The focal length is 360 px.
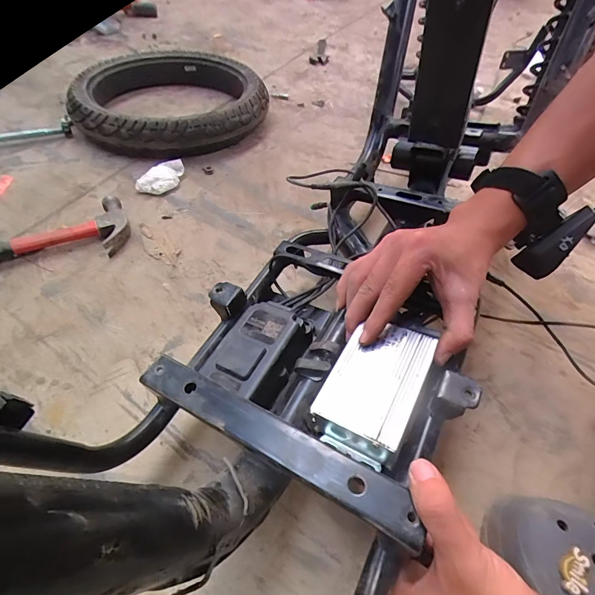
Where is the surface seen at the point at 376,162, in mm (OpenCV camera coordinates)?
(115, -198, 522)

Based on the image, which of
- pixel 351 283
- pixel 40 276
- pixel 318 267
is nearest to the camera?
pixel 351 283

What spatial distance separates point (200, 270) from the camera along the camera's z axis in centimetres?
47.2

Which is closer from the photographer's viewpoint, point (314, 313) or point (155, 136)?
point (314, 313)

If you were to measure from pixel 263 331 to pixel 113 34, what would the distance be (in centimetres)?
110.4

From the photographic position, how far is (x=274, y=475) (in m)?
0.255

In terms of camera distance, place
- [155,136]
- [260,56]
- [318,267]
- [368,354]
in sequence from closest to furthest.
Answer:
[368,354], [318,267], [155,136], [260,56]

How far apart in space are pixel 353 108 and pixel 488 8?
53.6cm

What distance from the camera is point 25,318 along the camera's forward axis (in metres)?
0.412

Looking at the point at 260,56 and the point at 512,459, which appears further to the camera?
the point at 260,56

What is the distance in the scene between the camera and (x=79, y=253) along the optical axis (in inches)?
18.76

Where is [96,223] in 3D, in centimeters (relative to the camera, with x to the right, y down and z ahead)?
(-27.1, -10.0, 48.1)

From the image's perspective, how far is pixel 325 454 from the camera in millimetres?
238

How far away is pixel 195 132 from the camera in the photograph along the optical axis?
1.951 ft

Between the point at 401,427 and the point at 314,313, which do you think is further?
the point at 314,313

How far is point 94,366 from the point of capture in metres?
0.378

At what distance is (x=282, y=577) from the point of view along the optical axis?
0.916ft

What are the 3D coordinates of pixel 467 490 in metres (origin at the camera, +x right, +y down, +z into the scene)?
(0.155, 0.177, 0.326)

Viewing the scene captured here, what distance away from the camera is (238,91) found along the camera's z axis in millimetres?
803

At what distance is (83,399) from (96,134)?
46.7cm

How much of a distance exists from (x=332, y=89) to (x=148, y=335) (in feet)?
2.651

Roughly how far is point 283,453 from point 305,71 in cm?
103.1

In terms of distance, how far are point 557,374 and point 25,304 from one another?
62.3 centimetres
